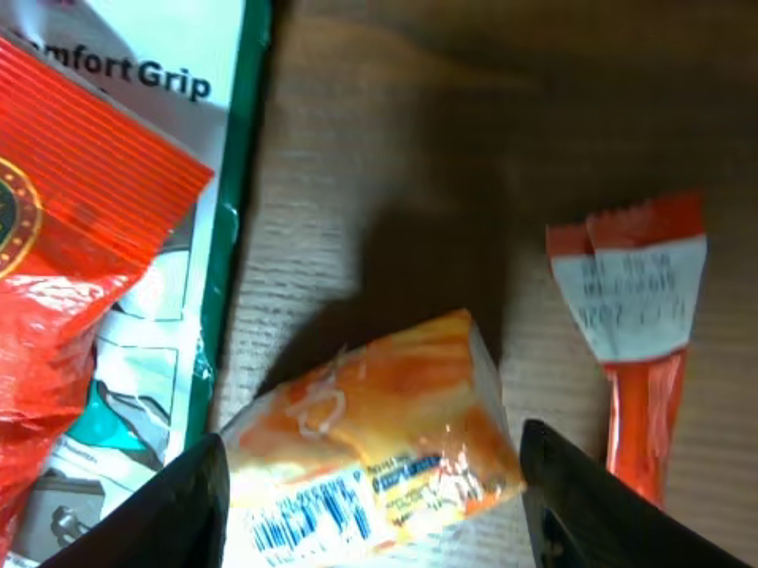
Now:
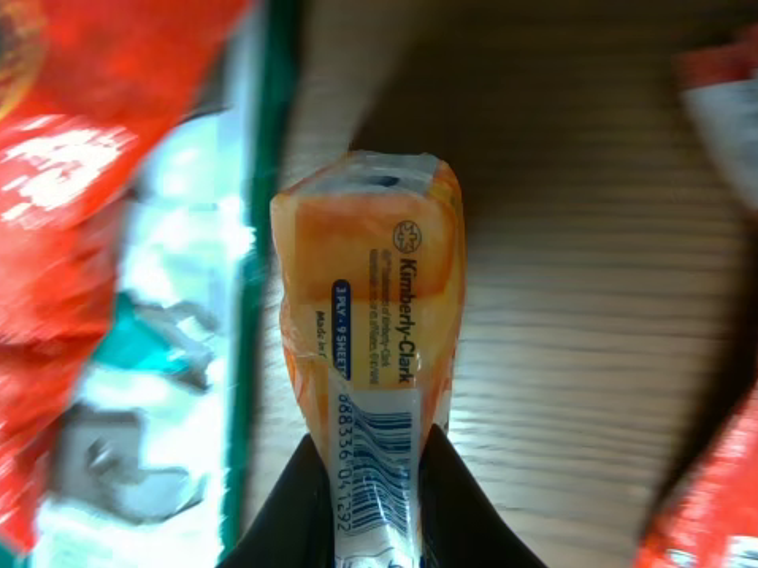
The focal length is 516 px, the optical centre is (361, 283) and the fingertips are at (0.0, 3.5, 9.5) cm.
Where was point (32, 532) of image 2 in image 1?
out of view
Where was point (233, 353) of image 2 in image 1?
[186, 437]
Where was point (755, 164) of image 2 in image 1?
[591, 323]
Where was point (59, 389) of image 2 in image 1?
[36, 460]
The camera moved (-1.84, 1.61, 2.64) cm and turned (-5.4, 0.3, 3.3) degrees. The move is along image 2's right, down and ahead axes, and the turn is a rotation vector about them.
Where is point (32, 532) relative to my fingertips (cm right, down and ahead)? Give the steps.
In image 1: out of view, so can't triangulate
Depth by eye ≈ 13.9 cm
Right of the camera ≈ -9.0 cm
Down from the camera ≈ 6.8 cm
From the fingertips = (right, down, depth) - fingertips = (-9.0, 6.8, 13.9) - (0.0, 3.5, 9.5) = (-9.0, 3.3, 4.4) cm
Between the fingers? no
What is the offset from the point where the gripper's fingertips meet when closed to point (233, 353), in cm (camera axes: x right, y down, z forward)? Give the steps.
In image 1: (186, 437)
Lens distortion: small
Corrected for the turn = (186, 437) rotated by (5.4, -0.3, -3.3) degrees = (195, 395)
Shift in y = 395 - 353 = 42 px
Pixels from centre = 395 - 283 = 112 px
Depth = (focal length × move down - pixels from centre × move ahead) / shift = (516 × 1.61 - 112 × 2.64) / 42 = (830.76 - 295.68) / 42 = 535.08 / 42 = 12.7 cm
Right of the camera = (x - centre x) × depth / focal length = (233 - 361) × 12.7 / 516 = -3.2 cm
Down from the camera = (y - centre y) × depth / focal length = (353 - 283) × 12.7 / 516 = 1.7 cm
From the fingertips = (right, down, depth) - fingertips = (-3.2, 1.7, 12.7) - (0.0, 3.5, 9.5) = (-3.2, -1.8, 3.2) cm
Between the fingers? no
